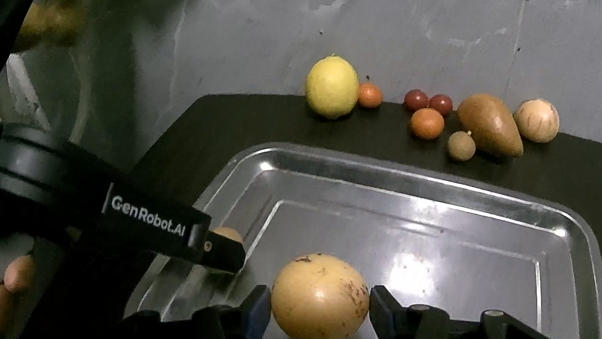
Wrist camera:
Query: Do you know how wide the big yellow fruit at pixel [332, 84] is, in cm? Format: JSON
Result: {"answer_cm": 5}
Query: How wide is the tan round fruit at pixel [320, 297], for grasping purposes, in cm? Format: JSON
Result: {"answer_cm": 4}
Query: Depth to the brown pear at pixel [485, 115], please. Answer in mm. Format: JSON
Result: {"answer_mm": 255}
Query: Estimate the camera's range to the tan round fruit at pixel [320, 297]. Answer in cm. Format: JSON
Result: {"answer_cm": 13}
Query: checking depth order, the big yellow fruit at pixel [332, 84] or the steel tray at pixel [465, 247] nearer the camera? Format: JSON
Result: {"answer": "steel tray"}
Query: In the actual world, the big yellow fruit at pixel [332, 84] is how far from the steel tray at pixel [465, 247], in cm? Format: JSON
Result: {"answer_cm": 18}
